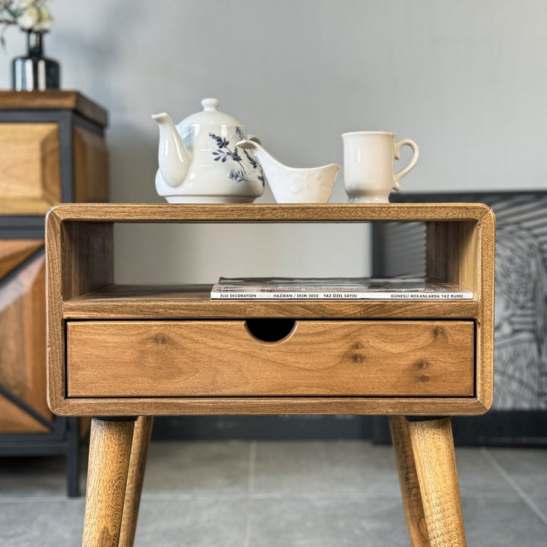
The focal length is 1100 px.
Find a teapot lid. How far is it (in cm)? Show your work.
Location: (210, 115)
Edge pixels: (180, 122), (234, 118)
Apparent size = √((234 - 180)² + (122 - 118)²) = 54 px
Physical size ≈ 6.5 cm
Distance from the camera = focal length × physical size / apparent size = 1100 × 6.5 / 54 = 132.4 cm
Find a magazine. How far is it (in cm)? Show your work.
Location: (336, 289)
Edge pixels: (213, 286), (472, 293)
Apparent size = √((472 - 213)² + (293 - 286)²) = 259 px
Physical size ≈ 28.9 cm
Distance from the camera = focal length × physical size / apparent size = 1100 × 28.9 / 259 = 122.7 cm
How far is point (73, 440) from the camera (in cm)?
190.3
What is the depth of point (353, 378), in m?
1.203
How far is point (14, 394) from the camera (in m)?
1.894
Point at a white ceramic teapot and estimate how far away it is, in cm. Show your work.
Location: (207, 159)
Edge pixels: (152, 117), (261, 194)
Apparent size = √((261 - 152)² + (194 - 117)²) = 133 px
Physical size ≈ 15.7 cm
Distance from the camera = focal length × physical size / apparent size = 1100 × 15.7 / 133 = 129.8 cm
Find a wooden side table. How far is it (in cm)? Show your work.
Location: (259, 374)
Edge pixels: (49, 346), (490, 358)
Apparent size = √((490 - 49)² + (358 - 346)²) = 441 px
Physical size ≈ 48.3 cm
Distance from the camera = focal length × physical size / apparent size = 1100 × 48.3 / 441 = 120.5 cm
